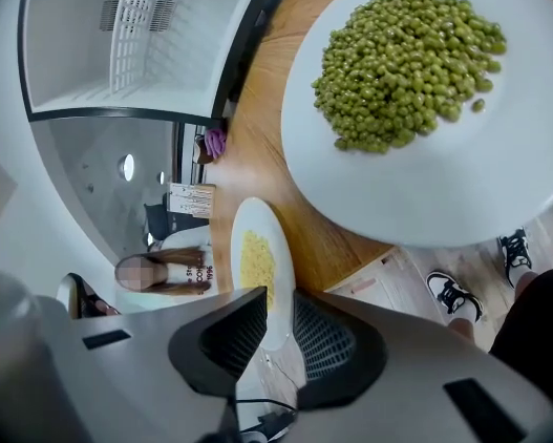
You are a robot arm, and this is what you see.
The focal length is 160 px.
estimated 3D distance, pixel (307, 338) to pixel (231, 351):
48mm
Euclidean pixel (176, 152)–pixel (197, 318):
1364mm
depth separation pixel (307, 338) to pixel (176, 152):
967mm
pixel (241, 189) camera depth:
239mm
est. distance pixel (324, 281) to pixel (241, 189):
185mm
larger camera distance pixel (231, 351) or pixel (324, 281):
Pixel (324, 281)
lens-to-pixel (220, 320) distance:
65mm
